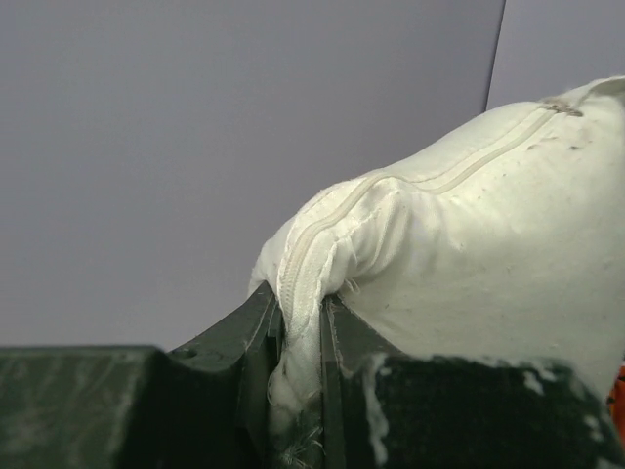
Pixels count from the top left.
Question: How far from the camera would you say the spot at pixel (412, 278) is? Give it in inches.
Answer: 6.2 in

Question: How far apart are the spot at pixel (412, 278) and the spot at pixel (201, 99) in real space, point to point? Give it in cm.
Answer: 45.5 cm

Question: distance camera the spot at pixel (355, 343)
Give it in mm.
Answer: 84 mm

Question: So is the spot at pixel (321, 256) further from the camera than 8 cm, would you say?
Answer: yep

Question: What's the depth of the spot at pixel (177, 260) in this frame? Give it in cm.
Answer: 59.8 cm

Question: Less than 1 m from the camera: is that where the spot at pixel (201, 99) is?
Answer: yep

